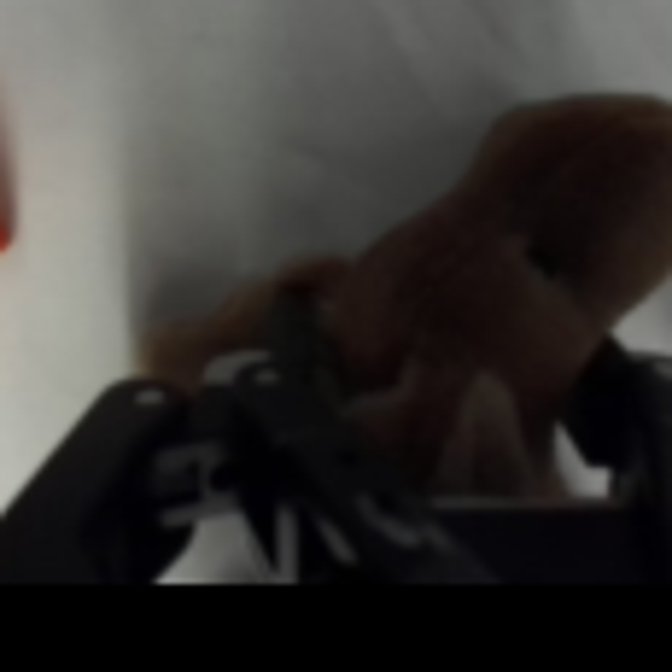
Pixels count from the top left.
From the point at (365, 283), how far is the deer @ (528, 248)? A rough figure will do.
Answer: 29mm.
Is it the point at (604, 143) or the point at (207, 160) that's farther from the camera?
Answer: The point at (207, 160).
What's the distance from my viewpoint to the point at (569, 534)? A rough figure will do.
Answer: 89mm.
For this image, determine the depth of the deer @ (528, 248). A rough figure will do.
Answer: 123mm.
Given the point at (365, 283) and the point at (113, 505), return the one farther from the camera.
Answer: The point at (365, 283).
Estimate depth: the point at (184, 482). A rough figure will do.
Answer: 107mm.
